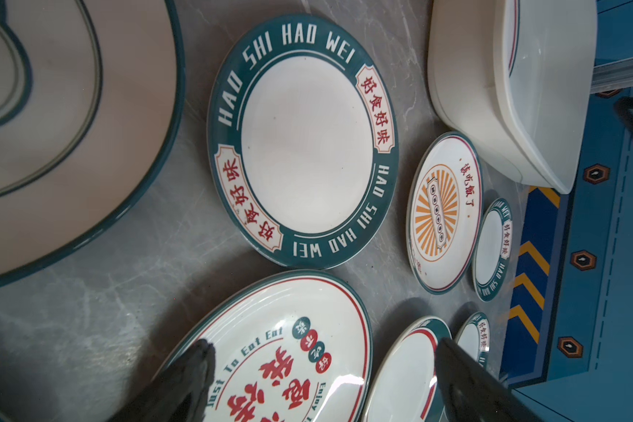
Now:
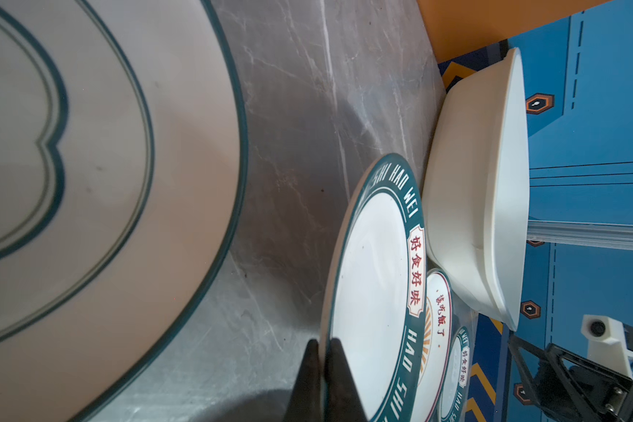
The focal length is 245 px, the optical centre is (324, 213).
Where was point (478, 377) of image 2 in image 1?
[530, 253]
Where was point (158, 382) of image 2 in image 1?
[177, 221]
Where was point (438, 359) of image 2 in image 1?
[468, 228]
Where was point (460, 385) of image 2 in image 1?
[502, 256]
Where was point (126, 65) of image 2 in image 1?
out of view
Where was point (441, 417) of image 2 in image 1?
[477, 281]
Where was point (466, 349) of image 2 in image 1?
[509, 223]
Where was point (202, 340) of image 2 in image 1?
[203, 192]
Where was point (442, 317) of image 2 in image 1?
[470, 187]
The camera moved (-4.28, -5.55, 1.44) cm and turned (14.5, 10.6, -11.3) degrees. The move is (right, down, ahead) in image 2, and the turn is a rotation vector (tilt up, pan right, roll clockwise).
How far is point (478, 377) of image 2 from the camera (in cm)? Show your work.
Match in image 1: (530, 253)
Lens distortion: small, but non-square pixels can throw off triangulation
Depth ≈ 67.9 cm
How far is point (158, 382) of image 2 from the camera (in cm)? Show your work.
Match in image 1: (177, 221)
Lens distortion: small, but non-square pixels can throw off triangulation
Depth ≈ 11.7 cm
